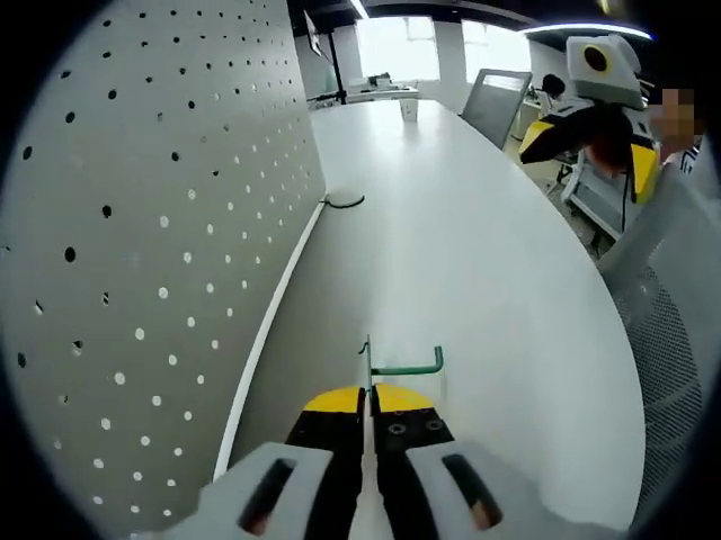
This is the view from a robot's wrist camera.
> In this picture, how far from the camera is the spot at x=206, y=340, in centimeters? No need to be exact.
~12 centimeters
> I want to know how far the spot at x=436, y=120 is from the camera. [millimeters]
~699 millimeters
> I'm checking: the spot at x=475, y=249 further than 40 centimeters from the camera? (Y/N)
N
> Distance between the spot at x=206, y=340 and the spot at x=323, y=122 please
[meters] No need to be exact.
~1.06 meters
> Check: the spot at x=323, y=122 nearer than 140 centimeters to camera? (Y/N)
Y
